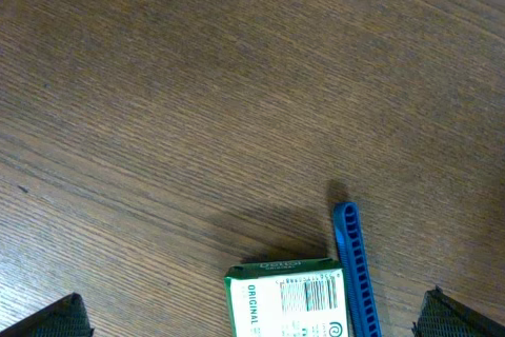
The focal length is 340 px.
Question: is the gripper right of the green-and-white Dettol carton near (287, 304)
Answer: No

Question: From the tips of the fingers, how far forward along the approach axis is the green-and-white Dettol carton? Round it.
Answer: About 5 cm

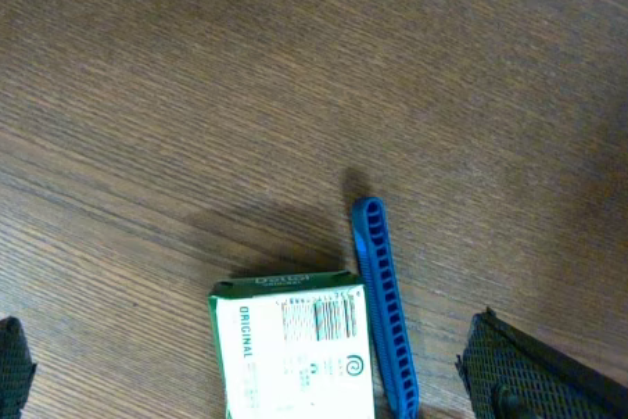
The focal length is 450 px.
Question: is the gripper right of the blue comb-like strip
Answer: No

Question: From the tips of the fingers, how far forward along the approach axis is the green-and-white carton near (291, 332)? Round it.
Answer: About 5 cm

